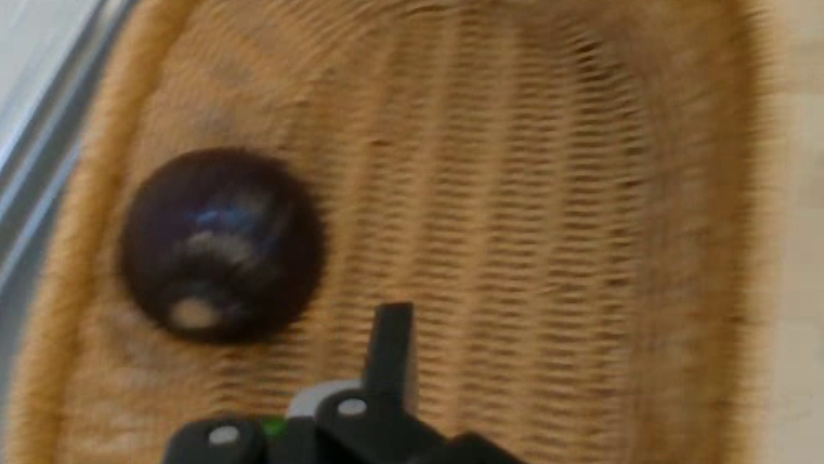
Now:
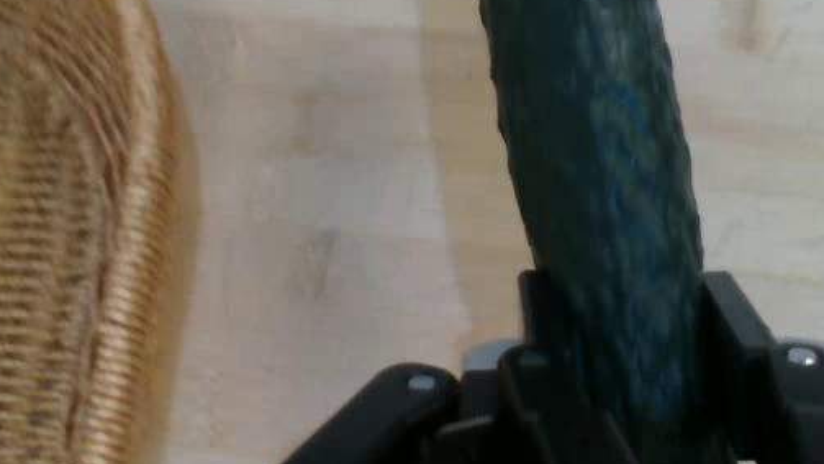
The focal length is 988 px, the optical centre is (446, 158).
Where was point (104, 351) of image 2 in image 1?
[763, 209]
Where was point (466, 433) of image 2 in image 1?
moved
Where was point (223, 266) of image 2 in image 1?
hidden
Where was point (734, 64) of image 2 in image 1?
out of view
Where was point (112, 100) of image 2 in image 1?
[655, 51]
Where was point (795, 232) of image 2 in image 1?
out of view
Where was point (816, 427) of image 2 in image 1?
on the gripper
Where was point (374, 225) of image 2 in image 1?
out of view
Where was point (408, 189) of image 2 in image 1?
out of view
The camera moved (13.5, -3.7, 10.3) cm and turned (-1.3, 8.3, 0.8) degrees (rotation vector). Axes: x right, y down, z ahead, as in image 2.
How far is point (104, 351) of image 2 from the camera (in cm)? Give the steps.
In image 1: (763, 209)
Lens distortion: small
Corrected for the turn = (763, 209) rotated by (1.3, -8.3, -0.8) degrees = (611, 182)
Shift in x = 611 − 104 = 507 px
Pixels from centre = 611 − 446 = 165 px
Depth = (focal length × move right − pixels from centre × move ahead) ÷ shift = (988 × 13.5 − 165 × 10.3) ÷ 507 = (13338 − 1699.5) ÷ 507 = 11638.5 ÷ 507 = 23.0 cm
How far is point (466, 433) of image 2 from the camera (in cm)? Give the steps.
In image 1: it moved, so can't triangulate
Estimated depth ≈ 13.3 cm
